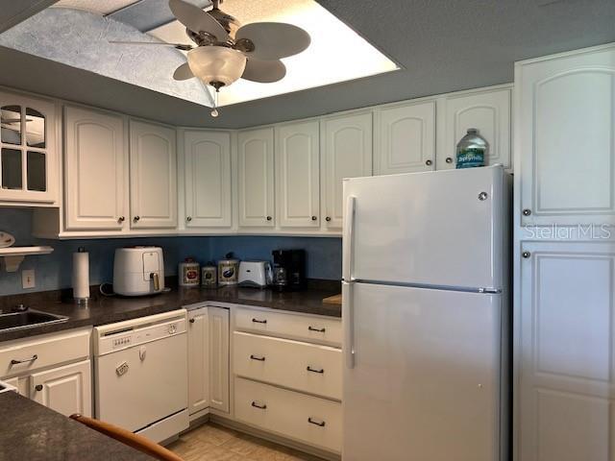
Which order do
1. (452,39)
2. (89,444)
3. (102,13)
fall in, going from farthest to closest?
(102,13) → (452,39) → (89,444)

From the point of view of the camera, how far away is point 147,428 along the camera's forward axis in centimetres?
250

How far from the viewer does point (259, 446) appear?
2721 millimetres

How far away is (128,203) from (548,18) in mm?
2416

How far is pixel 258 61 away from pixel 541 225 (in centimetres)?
135

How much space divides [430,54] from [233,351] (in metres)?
2.05

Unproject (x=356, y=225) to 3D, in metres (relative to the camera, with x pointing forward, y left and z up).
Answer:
(2.18, -0.24, 0.03)

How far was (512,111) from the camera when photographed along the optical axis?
7.29 feet

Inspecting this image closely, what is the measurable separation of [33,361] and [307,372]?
1.36 meters

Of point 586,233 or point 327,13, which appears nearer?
point 586,233

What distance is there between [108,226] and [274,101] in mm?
1249

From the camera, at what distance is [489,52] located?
6.12 feet

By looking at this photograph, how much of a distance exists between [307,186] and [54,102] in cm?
153

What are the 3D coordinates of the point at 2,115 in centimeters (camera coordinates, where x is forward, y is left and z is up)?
(224, 154, 58)

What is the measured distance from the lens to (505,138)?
223cm

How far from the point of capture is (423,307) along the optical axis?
1.98m

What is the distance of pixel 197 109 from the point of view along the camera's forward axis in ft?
8.89

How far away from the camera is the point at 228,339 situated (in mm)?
2863

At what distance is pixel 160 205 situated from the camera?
9.93 ft

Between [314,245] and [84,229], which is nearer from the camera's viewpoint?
[84,229]

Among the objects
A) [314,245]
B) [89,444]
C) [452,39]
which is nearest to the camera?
[89,444]

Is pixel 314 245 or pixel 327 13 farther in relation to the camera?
pixel 314 245

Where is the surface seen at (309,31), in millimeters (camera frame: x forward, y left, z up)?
(2256, -12, 1013)
